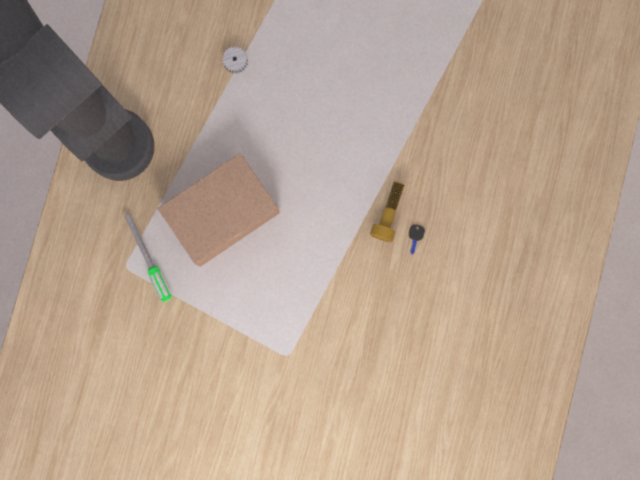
Q: i need the depth for the box at pixel (219,210)
(Unit: inches) Number only.
A: 43.8
Q: Find the distance between the gear at pixel (236,64) and the camera. (Unit: inches) Number only.
A: 46.0
Q: From the camera, how far is the bolt at pixel (388,215), in inches? Number only.
A: 45.0
